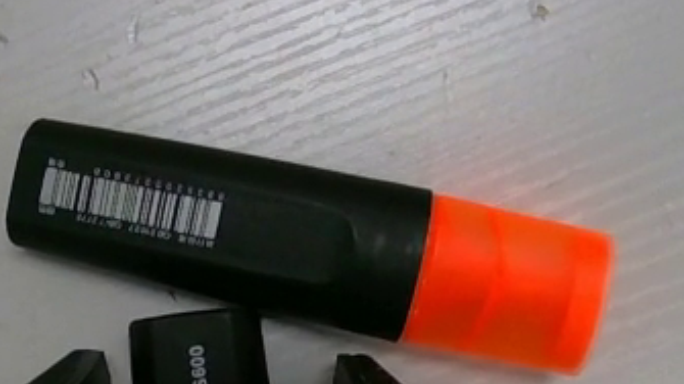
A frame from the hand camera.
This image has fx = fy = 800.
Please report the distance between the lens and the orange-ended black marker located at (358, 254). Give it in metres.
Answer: 0.135 metres.
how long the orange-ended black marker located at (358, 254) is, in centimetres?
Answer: 10.4 centimetres.
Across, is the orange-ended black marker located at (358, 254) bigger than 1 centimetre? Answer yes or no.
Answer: Yes.
